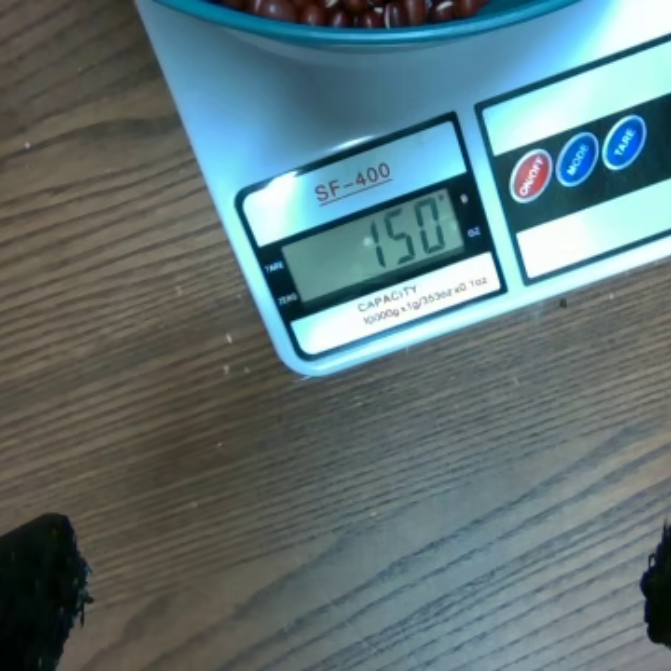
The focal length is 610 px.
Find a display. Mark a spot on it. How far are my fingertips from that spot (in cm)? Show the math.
Where the fingertips would meet: at (373, 550), depth: about 9.5 cm
Display: at (403, 235), depth: about 18.1 cm
Forward = object depth - fingertip depth = 18.1 - 9.5 = 8.6 cm
Right of the fingertips: about 0.8 cm
Down from the fingertips: about -6.4 cm
Total distance = sqrt(forward^2 + right^2 + down^2) = sqrt(8.6^2 + 0.8^2 + (-6.4)^2) = 10.7 cm
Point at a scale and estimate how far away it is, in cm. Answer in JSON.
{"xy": [461, 176], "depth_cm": 17.7}
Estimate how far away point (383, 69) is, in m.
0.167
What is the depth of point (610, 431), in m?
0.213
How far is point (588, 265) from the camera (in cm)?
18.7
